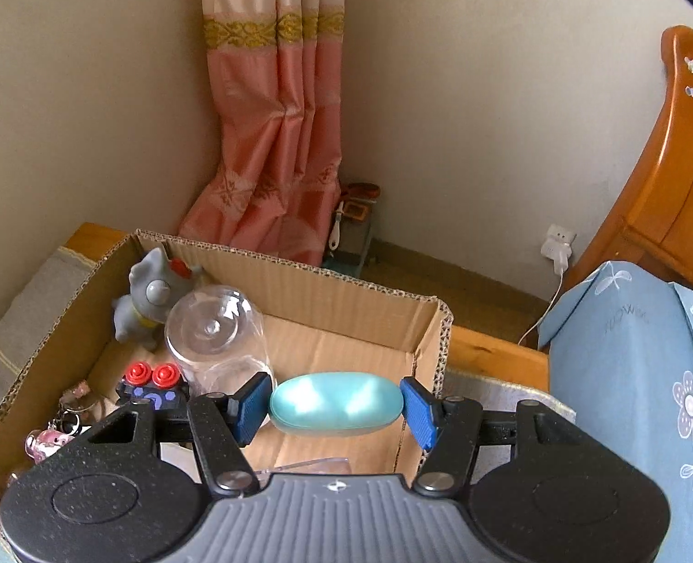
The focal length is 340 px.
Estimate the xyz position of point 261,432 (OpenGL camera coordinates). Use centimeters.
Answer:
(-5.6, -9.9, -20.4)

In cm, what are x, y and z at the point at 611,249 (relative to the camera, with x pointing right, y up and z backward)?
(61.0, 8.5, -60.9)

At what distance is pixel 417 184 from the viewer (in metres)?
0.896

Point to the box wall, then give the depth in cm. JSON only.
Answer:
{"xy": [440, 350], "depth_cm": 19.0}

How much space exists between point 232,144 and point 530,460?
68.6cm

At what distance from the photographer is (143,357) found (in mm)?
226

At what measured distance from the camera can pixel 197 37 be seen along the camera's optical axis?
1.500 ft

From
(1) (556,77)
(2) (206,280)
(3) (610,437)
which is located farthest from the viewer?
(1) (556,77)

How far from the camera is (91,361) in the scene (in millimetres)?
209

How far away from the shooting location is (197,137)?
0.595 m

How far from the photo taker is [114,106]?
0.371 meters

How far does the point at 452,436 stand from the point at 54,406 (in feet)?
0.860

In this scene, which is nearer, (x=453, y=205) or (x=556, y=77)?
(x=556, y=77)

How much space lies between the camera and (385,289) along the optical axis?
21.9 cm

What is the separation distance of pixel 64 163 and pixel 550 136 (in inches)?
37.38

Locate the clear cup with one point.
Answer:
[215,332]

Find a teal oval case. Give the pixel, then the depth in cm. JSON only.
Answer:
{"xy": [337, 403], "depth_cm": 11.4}

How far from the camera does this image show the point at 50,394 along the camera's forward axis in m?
0.165

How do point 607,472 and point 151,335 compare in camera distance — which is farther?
point 151,335

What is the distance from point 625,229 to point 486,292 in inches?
21.06
